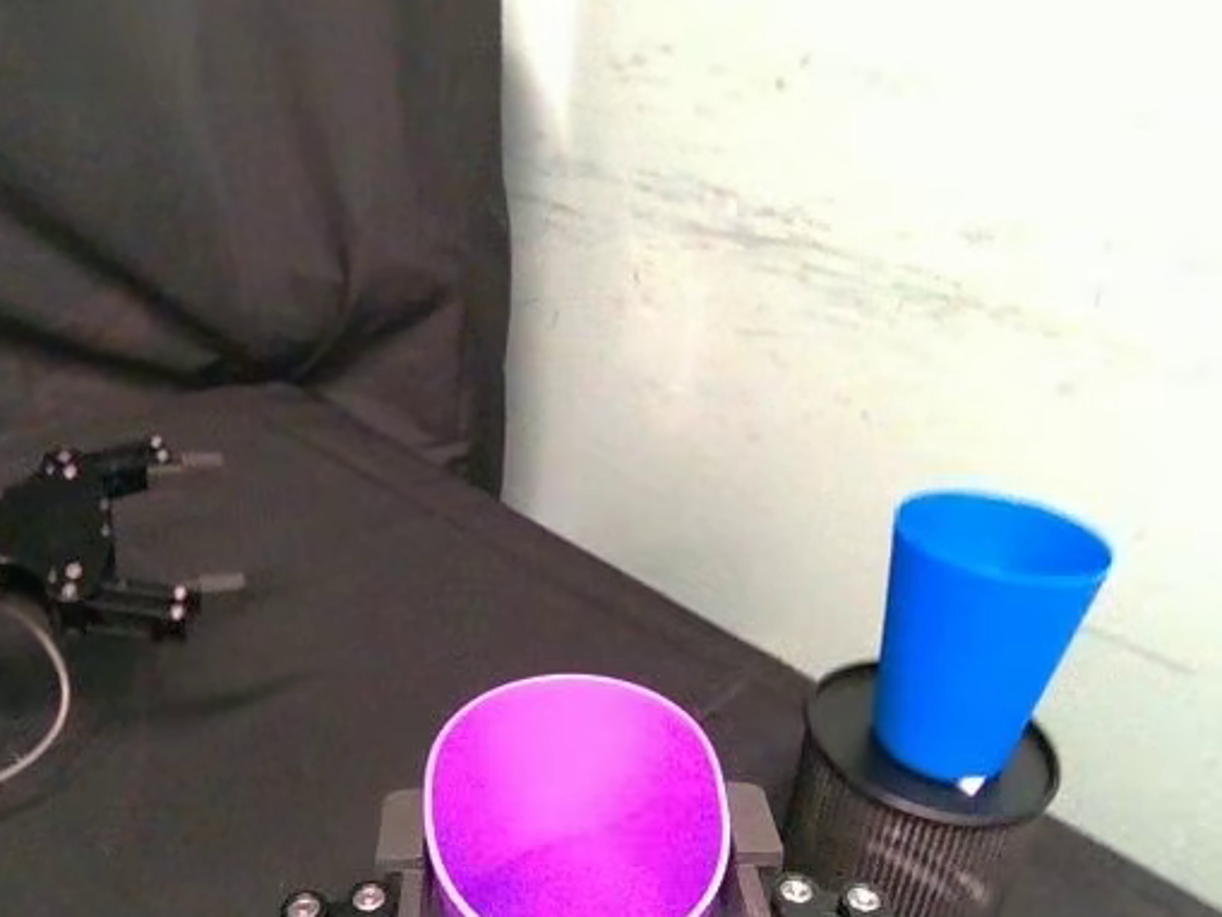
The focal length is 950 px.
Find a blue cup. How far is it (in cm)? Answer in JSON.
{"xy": [995, 577], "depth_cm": 26.9}
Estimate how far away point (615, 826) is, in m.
0.176
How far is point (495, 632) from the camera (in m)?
0.547
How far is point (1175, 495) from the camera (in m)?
0.589
